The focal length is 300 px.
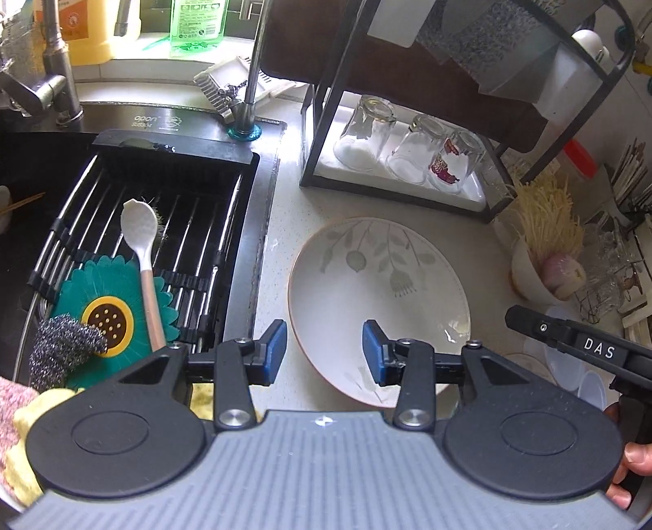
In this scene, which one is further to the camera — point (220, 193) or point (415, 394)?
point (220, 193)

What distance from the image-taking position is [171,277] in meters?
0.33

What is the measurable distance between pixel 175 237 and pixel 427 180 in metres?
0.35

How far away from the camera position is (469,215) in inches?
16.13

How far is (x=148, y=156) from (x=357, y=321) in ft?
1.05

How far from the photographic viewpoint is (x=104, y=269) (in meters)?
0.30

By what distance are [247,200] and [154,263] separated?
0.471 feet

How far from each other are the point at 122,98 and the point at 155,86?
0.06m

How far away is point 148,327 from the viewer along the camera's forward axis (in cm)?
27.5

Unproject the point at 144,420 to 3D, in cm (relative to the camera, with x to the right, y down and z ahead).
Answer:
(-4.0, 3.7, 5.2)

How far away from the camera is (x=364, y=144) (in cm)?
39.6

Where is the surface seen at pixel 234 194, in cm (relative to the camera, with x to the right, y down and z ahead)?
(-10.3, -6.9, 33.1)

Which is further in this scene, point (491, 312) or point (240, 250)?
point (491, 312)

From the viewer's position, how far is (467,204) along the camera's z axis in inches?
15.62

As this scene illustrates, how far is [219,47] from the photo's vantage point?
397 mm

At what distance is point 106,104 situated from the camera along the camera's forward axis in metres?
0.34

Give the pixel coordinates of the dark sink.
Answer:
[36,171]

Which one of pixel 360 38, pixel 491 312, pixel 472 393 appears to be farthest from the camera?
pixel 491 312

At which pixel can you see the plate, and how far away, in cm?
[379,293], 30.1 cm
